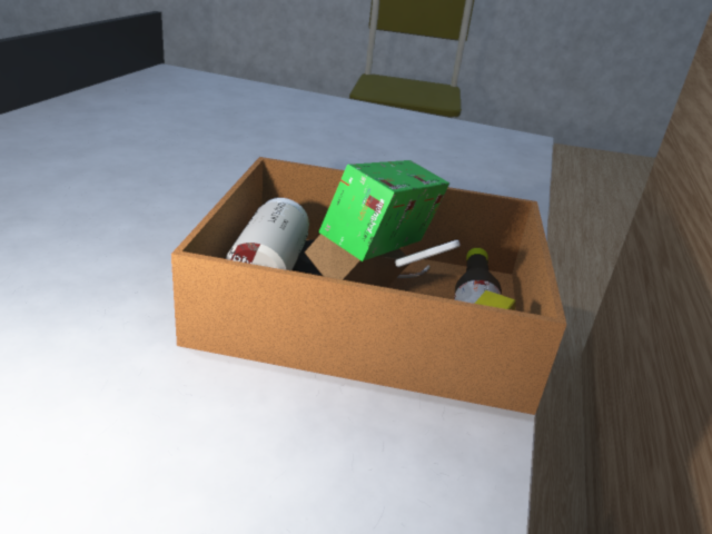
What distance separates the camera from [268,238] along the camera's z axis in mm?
704

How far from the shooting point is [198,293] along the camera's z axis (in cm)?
63.3

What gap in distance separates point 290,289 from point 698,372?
2.141 feet

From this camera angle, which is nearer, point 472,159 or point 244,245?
point 244,245

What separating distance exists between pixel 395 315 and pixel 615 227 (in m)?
2.319

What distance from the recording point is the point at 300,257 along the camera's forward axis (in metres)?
0.849

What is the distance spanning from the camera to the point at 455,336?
606 millimetres

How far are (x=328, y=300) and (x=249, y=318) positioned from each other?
3.63 inches

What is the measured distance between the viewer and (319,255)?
28.07 inches

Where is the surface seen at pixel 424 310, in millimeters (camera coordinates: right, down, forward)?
(68, 44, 597)

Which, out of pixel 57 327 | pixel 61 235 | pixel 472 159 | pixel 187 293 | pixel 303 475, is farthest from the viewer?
pixel 472 159

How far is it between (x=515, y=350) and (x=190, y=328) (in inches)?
13.66

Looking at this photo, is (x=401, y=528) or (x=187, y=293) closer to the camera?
(x=401, y=528)

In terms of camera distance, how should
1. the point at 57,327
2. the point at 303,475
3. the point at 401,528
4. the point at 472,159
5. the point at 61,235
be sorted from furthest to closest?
the point at 472,159, the point at 61,235, the point at 57,327, the point at 303,475, the point at 401,528

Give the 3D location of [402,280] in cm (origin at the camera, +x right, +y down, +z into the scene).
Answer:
(6.5, 1.9, 84.0)

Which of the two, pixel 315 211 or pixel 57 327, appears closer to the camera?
pixel 57 327

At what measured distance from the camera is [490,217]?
2.789ft

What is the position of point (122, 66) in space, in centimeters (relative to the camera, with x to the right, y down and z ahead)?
(-61.5, -53.0, 158.3)

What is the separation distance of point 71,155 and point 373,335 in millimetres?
777

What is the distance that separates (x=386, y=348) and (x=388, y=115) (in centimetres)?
102.8

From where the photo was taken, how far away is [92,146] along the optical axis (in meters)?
1.153

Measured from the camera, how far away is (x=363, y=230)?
25.68 inches

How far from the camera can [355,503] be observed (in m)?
0.521
